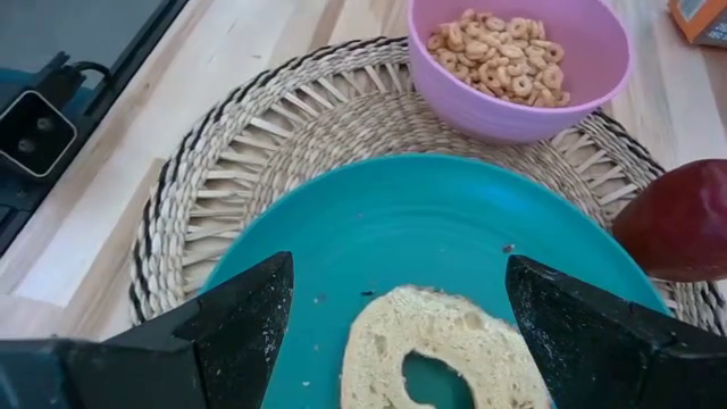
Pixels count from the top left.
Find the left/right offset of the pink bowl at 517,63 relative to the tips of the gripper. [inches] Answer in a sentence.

Lining my fingers up with the pink bowl at 517,63 takes a sideways move of 4 inches to the right.

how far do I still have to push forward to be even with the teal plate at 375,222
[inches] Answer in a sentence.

Depth-wise, along the approach, the teal plate at 375,222 lies in front of the fingers by 5 inches.

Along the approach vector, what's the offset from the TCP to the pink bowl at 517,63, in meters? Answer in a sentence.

Depth-wise, along the approach, the pink bowl at 517,63 lies in front of the fingers by 0.19 meters.

